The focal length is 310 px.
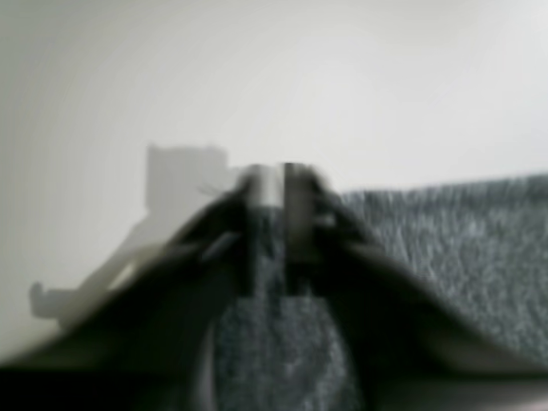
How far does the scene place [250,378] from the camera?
0.134m

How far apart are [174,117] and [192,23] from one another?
0.058 metres

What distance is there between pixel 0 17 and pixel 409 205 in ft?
0.852

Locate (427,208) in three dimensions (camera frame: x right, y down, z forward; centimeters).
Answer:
(7.3, 0.2, 14.7)

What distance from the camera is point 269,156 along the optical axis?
0.518 feet

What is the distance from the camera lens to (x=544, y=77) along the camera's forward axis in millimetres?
155

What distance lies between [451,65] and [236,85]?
0.374 ft

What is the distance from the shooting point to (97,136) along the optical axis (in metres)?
0.168

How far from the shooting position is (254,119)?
16.3 cm

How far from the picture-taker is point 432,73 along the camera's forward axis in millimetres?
161

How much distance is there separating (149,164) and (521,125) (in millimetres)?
189

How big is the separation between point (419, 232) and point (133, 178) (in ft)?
0.475

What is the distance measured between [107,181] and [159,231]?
0.130 ft

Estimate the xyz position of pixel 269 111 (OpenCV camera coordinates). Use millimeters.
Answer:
(-2, -50, 163)

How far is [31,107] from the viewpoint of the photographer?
17.5cm

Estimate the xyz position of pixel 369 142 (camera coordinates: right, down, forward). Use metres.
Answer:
(0.048, -0.032, 0.156)

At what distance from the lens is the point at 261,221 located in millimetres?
145

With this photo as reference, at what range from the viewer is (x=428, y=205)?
0.481 feet
